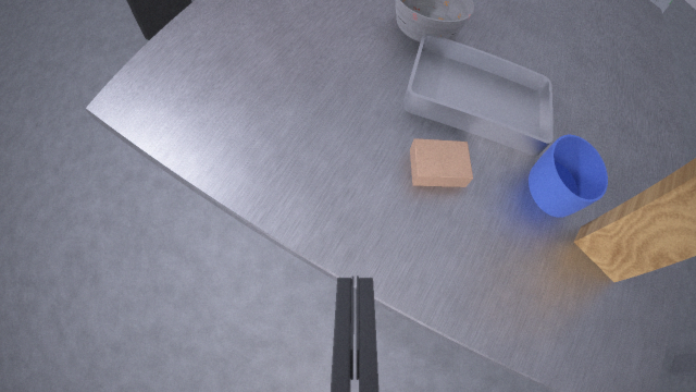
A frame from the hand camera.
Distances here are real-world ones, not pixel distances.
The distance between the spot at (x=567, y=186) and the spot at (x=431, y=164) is 190 mm.
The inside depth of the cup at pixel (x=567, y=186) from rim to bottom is 56 mm.
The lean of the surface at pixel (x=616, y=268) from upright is 0°.
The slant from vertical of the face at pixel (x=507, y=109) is 90°.
